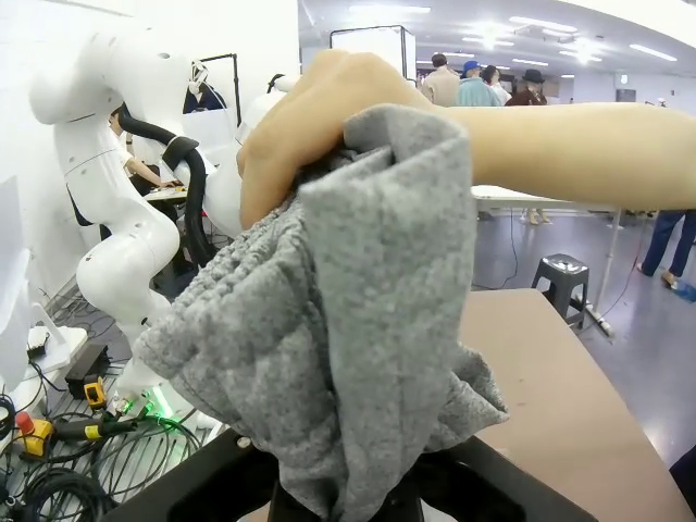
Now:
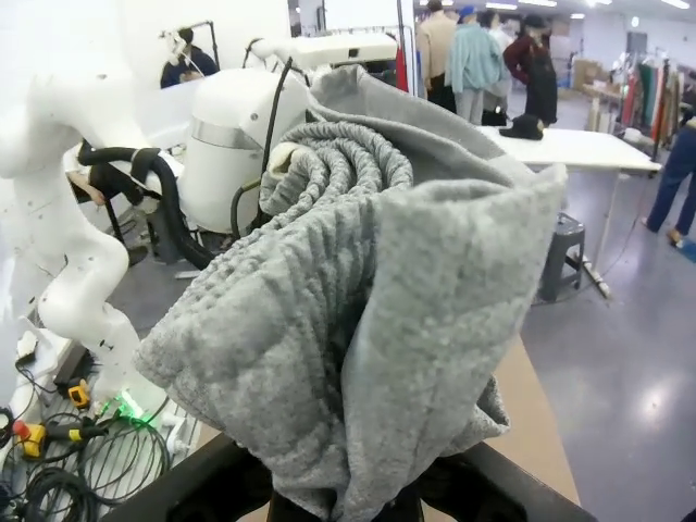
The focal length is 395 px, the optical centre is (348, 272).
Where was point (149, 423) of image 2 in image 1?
[182, 424]
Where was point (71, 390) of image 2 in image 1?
[86, 387]
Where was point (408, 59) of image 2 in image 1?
hidden
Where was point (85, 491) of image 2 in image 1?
[100, 494]
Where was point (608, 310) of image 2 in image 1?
[611, 347]
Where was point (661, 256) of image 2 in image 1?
[658, 297]
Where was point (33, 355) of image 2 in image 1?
[42, 348]
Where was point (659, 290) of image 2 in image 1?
[658, 328]
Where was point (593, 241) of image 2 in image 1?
[595, 284]
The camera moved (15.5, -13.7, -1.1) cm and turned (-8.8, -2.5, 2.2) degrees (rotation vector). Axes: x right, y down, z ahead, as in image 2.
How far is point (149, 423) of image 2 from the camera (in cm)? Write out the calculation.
Match in image 1: (182, 424)
Lens distortion: too large to triangulate
Depth ≈ 77.1 cm
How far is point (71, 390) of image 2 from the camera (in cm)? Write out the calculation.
Match in image 1: (86, 387)
Lens distortion: too large to triangulate
Depth ≈ 78.9 cm
